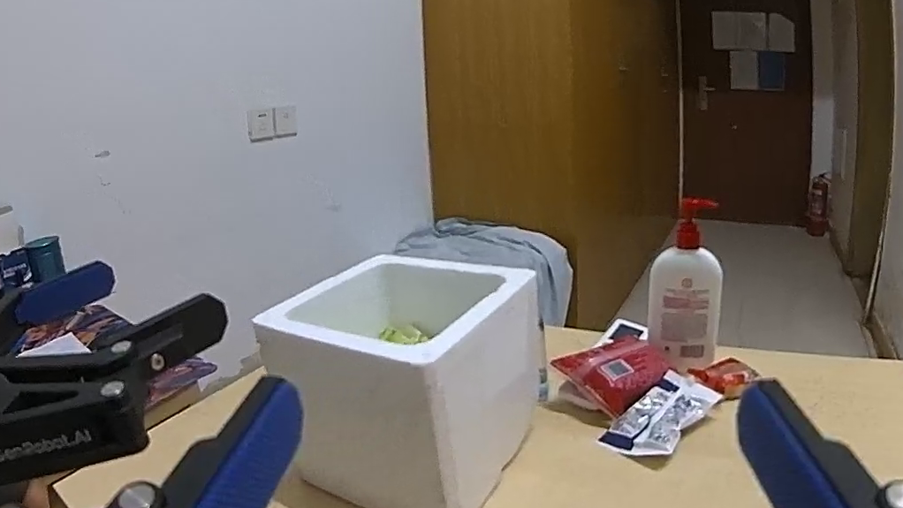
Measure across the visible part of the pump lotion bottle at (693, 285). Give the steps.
True size: about 8.0 cm
Opposite edges: (650, 282), (722, 287)
Size in the image = sqrt((722 - 650)^2 + (287 - 282)^2) = 72 px
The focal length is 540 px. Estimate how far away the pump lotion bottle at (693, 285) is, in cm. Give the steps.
Depth = focal length * true size / size in the image = 540 * 8.0 / 72 = 60.0 cm
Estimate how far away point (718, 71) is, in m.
3.84
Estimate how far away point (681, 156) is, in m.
4.13
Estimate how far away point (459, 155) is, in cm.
202.8
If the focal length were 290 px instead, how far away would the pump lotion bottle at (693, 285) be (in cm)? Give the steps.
Depth = focal length * true size / size in the image = 290 * 8.0 / 72 = 32.2 cm
